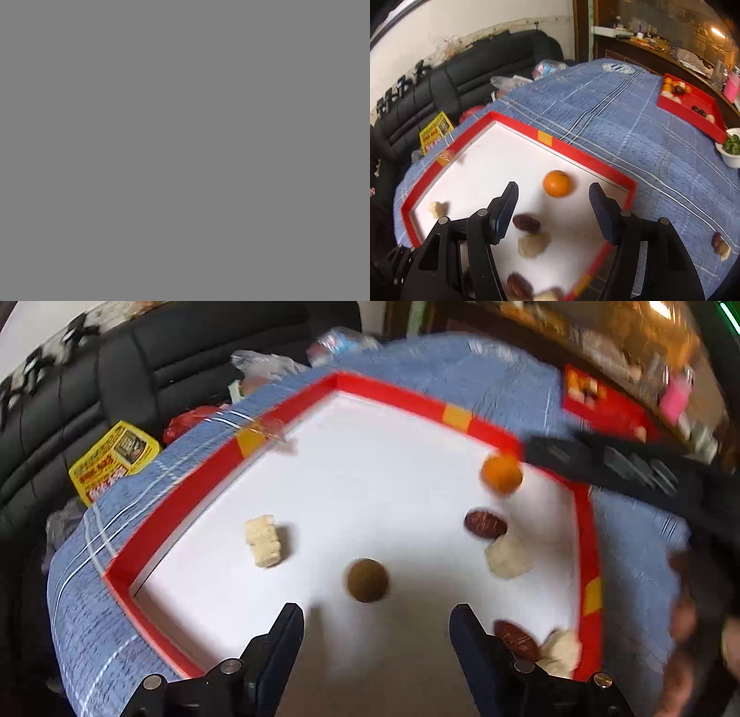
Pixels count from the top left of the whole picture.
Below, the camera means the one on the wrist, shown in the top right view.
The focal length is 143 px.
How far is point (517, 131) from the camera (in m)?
0.228
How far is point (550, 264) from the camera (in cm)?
11.6
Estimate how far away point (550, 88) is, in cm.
32.1
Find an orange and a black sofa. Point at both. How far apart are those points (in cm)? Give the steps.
Orange: pixel (557, 186), depth ≈ 14.8 cm
Black sofa: pixel (474, 67), depth ≈ 75.7 cm
Offset in the image plane ≈ 83.3 cm
Depth offset = 75.7 - 14.8 = 60.9 cm
Total distance = sqrt(offset in the image plane^2 + depth offset^2) = sqrt(83.3^2 + 60.9^2) = 103.2 cm
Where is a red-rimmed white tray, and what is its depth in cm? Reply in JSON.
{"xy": [578, 155], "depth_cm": 17.8}
